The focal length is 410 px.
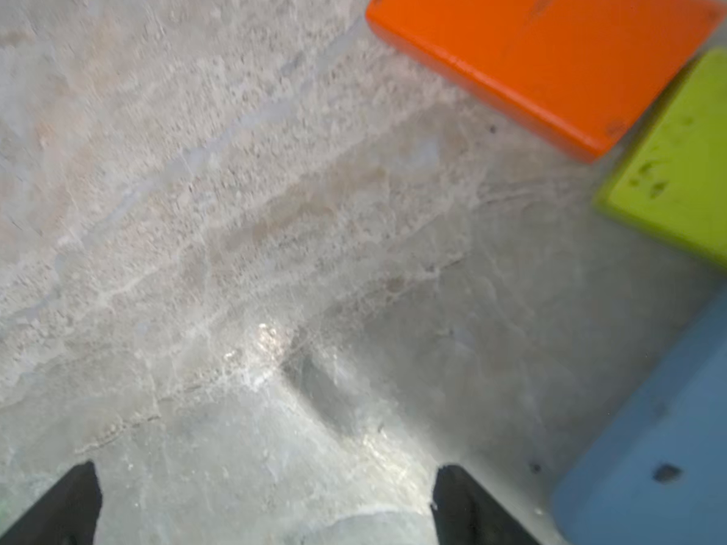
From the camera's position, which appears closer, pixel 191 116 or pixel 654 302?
pixel 654 302

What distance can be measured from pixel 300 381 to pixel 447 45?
3.79 inches

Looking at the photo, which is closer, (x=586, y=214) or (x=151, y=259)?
(x=586, y=214)

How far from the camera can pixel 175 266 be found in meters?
0.140

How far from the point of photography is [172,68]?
13.3cm

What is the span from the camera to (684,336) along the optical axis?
107 millimetres

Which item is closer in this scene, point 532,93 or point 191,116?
point 532,93

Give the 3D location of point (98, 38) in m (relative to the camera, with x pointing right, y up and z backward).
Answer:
(-0.104, 0.087, -0.140)

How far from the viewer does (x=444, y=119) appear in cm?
11.4

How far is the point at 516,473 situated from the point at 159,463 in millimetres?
123

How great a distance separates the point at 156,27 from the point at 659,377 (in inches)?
6.84

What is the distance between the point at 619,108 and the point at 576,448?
0.241 feet

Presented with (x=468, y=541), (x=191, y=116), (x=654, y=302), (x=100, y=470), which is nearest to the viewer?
(x=468, y=541)

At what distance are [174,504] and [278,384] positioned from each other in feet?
0.223

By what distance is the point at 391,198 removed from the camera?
0.120 metres

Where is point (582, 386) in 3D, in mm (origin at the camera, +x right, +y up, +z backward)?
(50, -25, -114)

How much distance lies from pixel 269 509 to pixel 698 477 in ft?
0.363

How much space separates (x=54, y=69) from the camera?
0.482 ft

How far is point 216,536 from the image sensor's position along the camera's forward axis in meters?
0.146

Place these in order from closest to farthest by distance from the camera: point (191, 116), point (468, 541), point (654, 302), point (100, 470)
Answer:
point (468, 541), point (654, 302), point (191, 116), point (100, 470)

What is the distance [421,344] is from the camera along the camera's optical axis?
0.399 ft

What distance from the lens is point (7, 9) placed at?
0.498 feet

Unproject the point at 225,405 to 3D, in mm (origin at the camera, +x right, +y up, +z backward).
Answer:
(-49, -44, -140)
